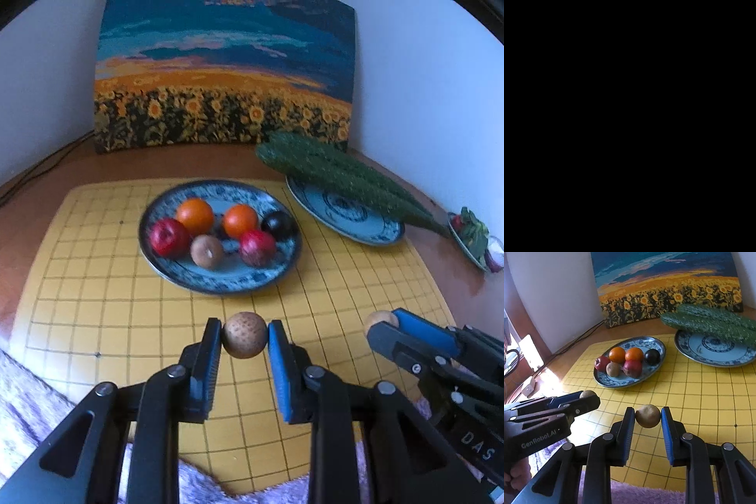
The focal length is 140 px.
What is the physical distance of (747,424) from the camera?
107 millimetres

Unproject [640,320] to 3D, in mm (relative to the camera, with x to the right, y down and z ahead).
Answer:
(33, -195, 429)

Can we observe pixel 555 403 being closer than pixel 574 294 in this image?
Yes

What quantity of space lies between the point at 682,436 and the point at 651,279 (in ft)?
1.444

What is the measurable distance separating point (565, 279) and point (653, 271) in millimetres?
358

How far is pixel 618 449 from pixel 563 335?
0.595 metres

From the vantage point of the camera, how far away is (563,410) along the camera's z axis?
11.0 centimetres

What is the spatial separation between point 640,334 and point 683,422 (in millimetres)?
274

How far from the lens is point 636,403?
0.196m

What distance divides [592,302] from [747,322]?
548 millimetres

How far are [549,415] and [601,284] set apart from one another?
18.75 inches

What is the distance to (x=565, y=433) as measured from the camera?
89 mm

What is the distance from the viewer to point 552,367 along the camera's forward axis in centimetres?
43.8

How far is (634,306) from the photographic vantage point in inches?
15.96

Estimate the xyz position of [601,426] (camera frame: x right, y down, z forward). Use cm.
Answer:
(-4.4, 7.1, 19.0)

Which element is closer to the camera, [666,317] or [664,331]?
[666,317]

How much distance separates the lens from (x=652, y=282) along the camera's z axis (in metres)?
0.346

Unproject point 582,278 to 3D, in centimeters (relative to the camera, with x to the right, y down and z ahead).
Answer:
(-21.6, -40.3, 42.2)

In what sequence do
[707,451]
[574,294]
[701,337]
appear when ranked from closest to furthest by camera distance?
[707,451], [701,337], [574,294]

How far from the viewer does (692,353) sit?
0.214 metres

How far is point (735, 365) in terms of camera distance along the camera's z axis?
0.490ft

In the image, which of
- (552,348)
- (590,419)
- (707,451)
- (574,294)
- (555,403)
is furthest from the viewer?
(552,348)

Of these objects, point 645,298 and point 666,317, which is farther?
point 645,298
